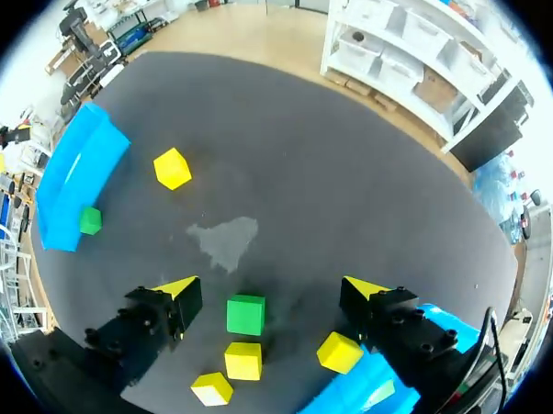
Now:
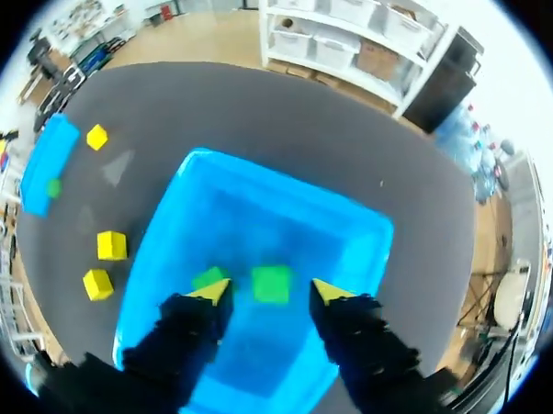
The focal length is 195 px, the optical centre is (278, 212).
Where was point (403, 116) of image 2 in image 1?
[450, 151]
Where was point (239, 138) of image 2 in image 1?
[409, 241]
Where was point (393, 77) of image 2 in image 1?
[447, 110]
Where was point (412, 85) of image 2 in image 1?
[465, 125]
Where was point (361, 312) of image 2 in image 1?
on the gripper
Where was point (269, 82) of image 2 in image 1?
[424, 158]
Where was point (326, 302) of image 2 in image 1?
on the gripper
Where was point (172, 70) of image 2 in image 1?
[286, 82]
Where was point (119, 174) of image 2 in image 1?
[233, 254]
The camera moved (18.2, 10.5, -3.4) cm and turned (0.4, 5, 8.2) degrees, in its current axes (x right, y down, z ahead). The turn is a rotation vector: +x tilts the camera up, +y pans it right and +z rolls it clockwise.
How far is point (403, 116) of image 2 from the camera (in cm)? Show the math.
Same point in image 1: (450, 151)
Lens distortion: too large to triangulate
Estimated depth ~ 111.5 cm
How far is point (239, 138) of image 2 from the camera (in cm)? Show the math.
Same point in image 1: (409, 241)
Lens distortion: too large to triangulate
Estimated depth ~ 22.5 cm
